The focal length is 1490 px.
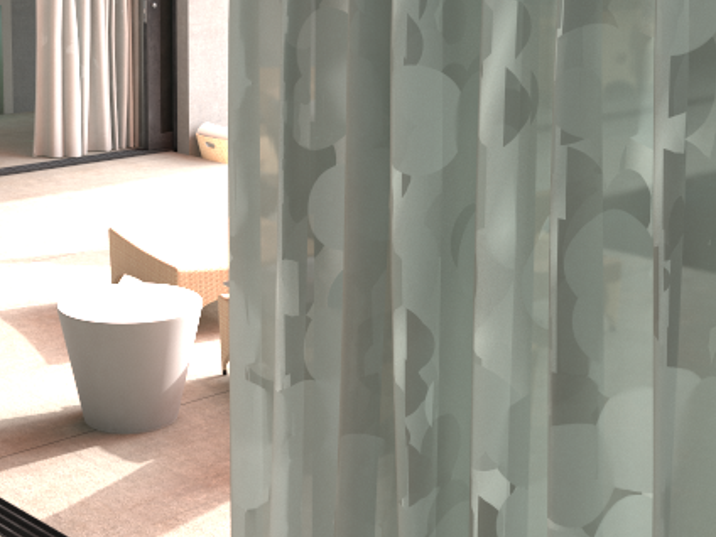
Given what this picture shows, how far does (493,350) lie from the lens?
2275 millimetres

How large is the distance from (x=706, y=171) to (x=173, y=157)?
25.6 feet

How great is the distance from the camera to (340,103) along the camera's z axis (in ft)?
8.46

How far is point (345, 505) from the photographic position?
256 cm

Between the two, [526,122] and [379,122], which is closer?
[526,122]

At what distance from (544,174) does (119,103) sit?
775cm

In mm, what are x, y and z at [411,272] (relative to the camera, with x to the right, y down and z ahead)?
(82, 5, 2329)

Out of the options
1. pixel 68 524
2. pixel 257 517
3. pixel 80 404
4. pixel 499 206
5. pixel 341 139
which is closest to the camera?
pixel 499 206

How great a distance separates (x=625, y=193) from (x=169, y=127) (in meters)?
7.85

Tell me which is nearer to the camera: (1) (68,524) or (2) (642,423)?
(2) (642,423)

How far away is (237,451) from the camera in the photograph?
9.12ft

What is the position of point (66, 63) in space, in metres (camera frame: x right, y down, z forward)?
(-1.84, -1.29, 9.31)

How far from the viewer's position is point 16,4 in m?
11.0

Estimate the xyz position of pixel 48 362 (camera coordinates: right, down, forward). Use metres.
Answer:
(-1.15, 0.34, 5.61)

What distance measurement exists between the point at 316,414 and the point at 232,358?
0.66ft

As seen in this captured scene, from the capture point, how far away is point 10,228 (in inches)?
301

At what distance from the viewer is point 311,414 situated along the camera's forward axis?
264cm

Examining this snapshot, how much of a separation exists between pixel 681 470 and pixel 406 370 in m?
0.49

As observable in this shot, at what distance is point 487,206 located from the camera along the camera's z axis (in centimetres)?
222

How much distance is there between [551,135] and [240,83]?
621 mm

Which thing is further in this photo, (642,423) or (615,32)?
(642,423)

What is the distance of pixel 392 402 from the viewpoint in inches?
98.7

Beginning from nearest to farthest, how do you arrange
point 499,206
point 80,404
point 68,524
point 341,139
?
point 499,206 → point 341,139 → point 68,524 → point 80,404
